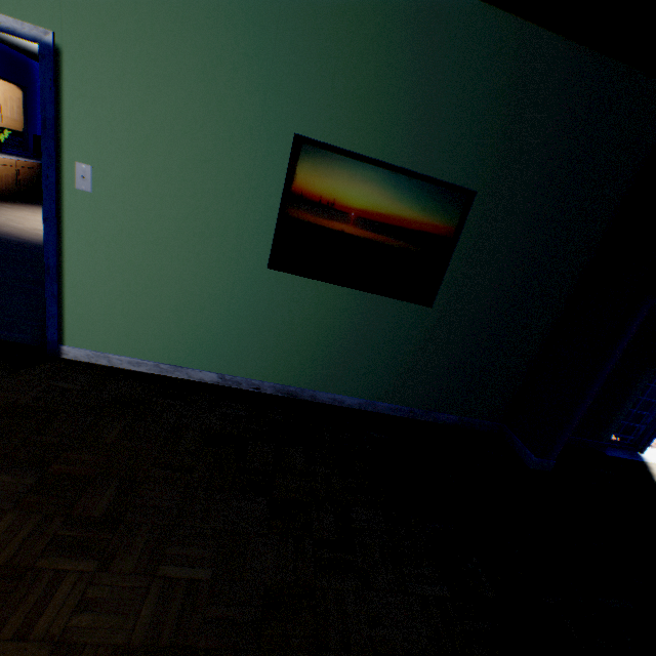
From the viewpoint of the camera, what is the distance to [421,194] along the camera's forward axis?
2.56 metres

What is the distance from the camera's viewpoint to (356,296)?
2824 mm

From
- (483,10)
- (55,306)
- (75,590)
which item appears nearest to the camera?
(75,590)

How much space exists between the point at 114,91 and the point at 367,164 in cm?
176

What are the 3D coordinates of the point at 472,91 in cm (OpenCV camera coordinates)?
(103, -169, 235)

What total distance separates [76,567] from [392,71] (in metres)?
3.32

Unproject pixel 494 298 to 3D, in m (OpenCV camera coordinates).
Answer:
(1.50, -0.26, 2.95)

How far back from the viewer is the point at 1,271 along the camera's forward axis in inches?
157

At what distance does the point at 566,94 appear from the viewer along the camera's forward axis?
7.91 feet

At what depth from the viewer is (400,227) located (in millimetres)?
2639

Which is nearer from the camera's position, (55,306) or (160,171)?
(160,171)

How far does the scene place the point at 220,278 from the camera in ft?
8.73

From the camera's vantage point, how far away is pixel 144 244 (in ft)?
8.25

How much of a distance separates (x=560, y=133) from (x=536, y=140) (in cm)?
18

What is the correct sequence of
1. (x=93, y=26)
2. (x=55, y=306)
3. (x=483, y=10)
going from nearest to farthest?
(x=93, y=26), (x=483, y=10), (x=55, y=306)

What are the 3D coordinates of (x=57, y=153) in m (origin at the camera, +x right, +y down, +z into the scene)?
(-1.85, -1.20, 2.25)

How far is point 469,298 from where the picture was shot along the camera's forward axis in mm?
2930

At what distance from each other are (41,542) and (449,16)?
377 cm

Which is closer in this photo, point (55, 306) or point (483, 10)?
point (483, 10)

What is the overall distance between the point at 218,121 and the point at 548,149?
8.13 feet

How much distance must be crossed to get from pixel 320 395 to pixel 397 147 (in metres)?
2.19

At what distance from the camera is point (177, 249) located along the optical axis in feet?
8.37

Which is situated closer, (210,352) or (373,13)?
(373,13)
